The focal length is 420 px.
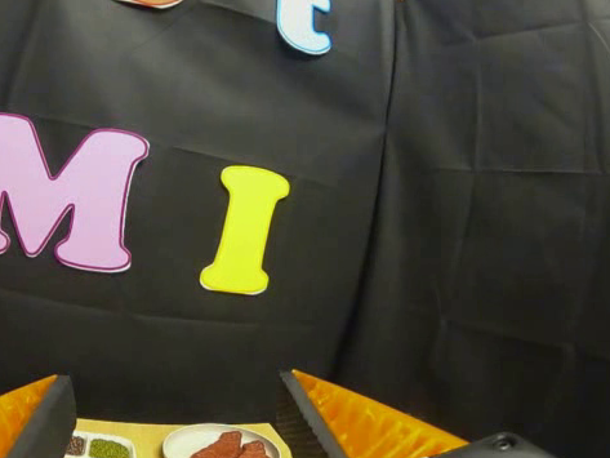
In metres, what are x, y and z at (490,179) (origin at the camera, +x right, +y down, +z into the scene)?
(0.454, -0.116, 0.914)

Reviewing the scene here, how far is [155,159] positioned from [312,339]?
2.057 ft

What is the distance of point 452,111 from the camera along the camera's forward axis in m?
1.01

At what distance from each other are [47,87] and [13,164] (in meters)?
0.19

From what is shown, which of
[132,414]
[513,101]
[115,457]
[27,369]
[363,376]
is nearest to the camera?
[115,457]

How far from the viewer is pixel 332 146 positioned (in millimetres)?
1020

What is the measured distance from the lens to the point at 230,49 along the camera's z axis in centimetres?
85.8

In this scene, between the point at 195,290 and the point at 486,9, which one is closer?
the point at 195,290

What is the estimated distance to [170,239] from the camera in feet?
2.65

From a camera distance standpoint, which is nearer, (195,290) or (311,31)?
(195,290)

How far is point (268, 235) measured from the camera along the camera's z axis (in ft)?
3.07

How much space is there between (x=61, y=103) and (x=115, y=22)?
0.802 ft

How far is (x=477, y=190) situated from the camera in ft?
3.06

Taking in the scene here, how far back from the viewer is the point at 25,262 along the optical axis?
648mm

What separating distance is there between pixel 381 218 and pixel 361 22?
63.7cm

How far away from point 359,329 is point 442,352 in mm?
248

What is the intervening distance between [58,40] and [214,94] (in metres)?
0.36

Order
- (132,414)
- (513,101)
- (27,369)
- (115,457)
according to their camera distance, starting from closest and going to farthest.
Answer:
(115,457) < (27,369) < (132,414) < (513,101)

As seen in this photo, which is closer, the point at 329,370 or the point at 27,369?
the point at 27,369

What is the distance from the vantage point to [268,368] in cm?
95.6

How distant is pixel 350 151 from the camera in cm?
105.3

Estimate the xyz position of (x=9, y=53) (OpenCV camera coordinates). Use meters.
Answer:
(-0.557, -0.397, 0.588)

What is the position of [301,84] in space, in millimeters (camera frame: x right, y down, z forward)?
(6, -396, 964)
